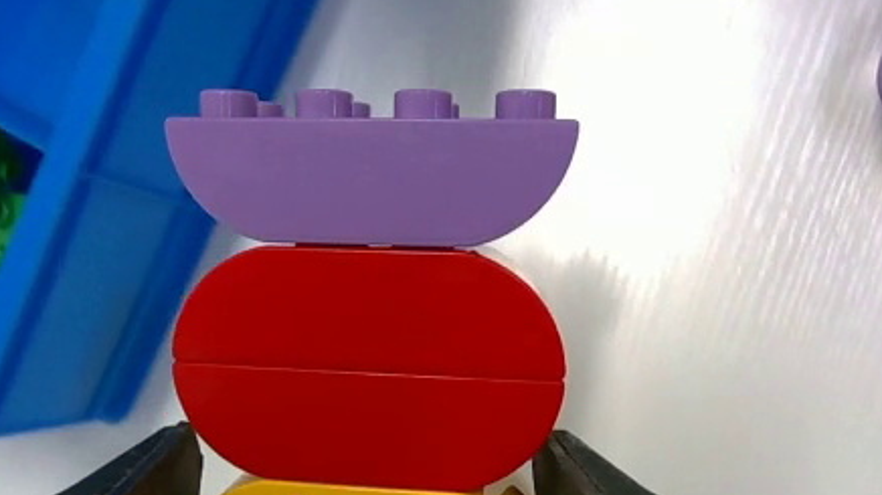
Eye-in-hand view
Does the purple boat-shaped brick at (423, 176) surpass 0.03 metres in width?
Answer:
no
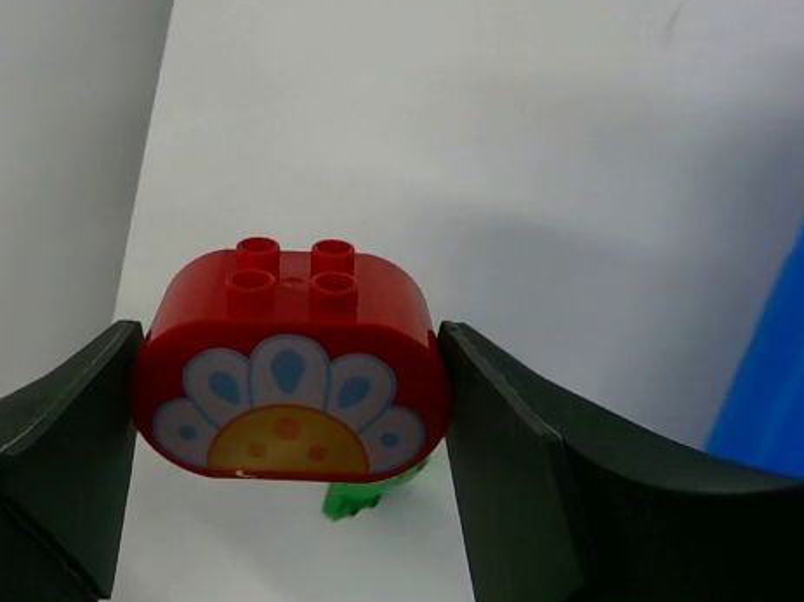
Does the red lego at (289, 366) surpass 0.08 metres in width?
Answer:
no
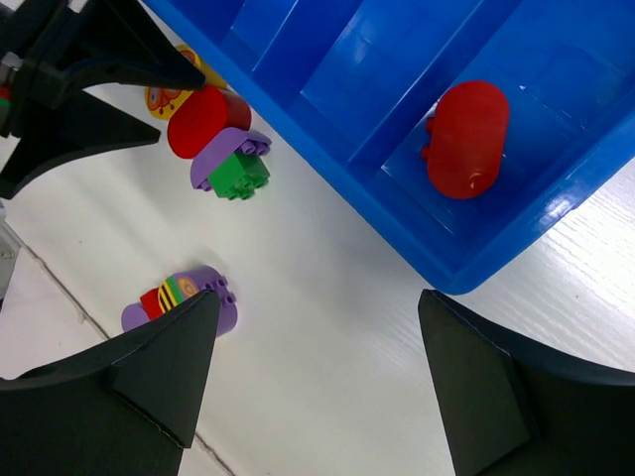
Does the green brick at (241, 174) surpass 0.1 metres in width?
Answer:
no
